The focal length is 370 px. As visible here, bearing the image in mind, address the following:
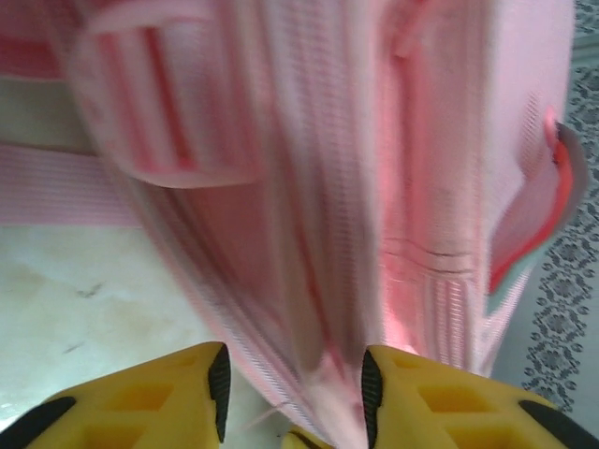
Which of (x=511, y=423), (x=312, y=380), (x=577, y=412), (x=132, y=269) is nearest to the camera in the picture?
(x=511, y=423)

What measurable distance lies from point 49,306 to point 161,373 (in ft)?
0.270

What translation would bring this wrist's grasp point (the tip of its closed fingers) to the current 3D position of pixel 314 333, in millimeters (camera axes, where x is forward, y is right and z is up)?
(4, 5, 6)

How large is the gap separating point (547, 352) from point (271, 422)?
1.908 ft

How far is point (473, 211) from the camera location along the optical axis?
0.098 meters

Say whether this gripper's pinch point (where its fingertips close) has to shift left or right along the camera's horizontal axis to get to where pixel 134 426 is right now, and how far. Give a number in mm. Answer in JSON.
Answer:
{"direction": "left", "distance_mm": 27}

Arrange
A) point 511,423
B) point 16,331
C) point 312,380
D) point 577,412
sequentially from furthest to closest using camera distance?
1. point 577,412
2. point 16,331
3. point 312,380
4. point 511,423

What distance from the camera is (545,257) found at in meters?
0.628

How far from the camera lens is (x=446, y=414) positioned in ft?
0.197

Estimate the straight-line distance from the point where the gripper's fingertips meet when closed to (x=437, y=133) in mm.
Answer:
69

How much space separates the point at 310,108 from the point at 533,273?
707 millimetres

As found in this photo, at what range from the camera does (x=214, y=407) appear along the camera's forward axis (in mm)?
80

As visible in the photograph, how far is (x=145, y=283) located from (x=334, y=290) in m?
0.097

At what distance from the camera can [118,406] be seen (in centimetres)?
6.6

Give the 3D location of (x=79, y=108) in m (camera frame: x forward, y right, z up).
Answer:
(0.129, -0.076, 0.042)

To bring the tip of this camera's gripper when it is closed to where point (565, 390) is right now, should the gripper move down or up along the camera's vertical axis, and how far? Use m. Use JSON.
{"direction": "down", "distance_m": 0.223}

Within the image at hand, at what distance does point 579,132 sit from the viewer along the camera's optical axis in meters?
0.633

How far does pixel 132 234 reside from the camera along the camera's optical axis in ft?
0.486

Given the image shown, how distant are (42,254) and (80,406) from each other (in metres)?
0.085

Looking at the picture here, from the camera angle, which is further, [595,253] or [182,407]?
[595,253]

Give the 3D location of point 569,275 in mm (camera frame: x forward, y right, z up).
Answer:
(601, 456, -79)

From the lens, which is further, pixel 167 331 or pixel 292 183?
pixel 167 331

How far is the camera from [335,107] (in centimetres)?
7.2

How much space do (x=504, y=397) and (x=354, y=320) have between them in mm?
37

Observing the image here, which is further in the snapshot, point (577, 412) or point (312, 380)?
point (577, 412)

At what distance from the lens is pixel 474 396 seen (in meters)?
0.068

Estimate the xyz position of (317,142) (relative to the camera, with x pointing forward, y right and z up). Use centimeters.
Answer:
(7.4, 0.5, 1.7)
